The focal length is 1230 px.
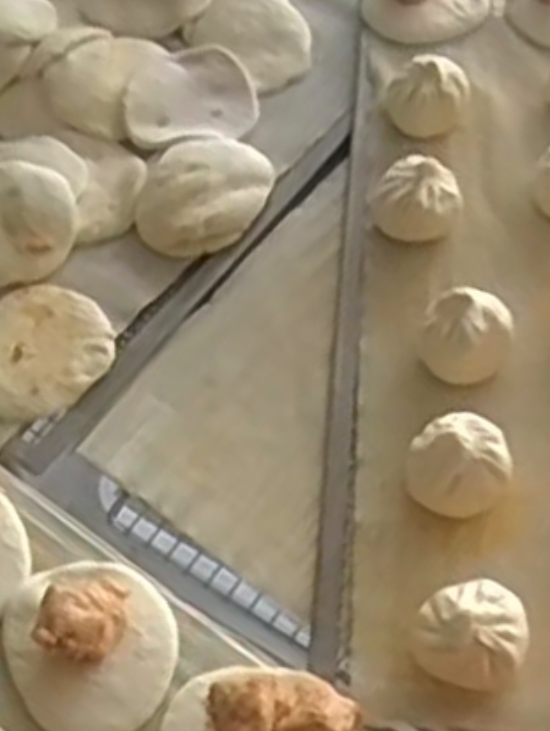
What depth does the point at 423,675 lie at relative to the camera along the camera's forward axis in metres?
0.624

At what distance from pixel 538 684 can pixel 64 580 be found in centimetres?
25.0

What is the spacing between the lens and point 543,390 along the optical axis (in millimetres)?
723

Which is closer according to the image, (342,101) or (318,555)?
(318,555)

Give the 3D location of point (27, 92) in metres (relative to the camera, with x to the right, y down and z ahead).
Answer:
(-0.174, -0.192, 0.858)

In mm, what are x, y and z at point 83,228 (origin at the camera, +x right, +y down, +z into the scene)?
(-126, -91, 805)

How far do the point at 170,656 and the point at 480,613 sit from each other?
0.158 m

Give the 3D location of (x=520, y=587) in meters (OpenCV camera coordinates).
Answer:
(0.129, 0.117, 0.647)

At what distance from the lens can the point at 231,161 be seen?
814 mm

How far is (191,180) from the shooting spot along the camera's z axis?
800 millimetres

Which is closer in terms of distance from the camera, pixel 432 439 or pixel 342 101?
pixel 432 439

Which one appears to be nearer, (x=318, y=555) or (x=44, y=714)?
(x=44, y=714)

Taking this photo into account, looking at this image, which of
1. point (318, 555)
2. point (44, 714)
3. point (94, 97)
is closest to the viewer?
point (44, 714)

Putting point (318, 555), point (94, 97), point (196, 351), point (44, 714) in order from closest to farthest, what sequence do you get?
1. point (44, 714)
2. point (318, 555)
3. point (196, 351)
4. point (94, 97)

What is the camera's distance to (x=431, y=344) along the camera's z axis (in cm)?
71.1

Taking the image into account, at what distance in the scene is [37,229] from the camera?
787 millimetres

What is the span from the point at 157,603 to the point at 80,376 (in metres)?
0.164

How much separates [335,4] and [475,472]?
0.440 metres

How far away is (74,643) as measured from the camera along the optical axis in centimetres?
60.2

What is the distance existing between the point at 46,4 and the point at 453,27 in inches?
11.86

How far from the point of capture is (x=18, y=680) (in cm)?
62.2

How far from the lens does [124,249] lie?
80.9 centimetres

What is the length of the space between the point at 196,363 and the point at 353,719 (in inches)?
9.99
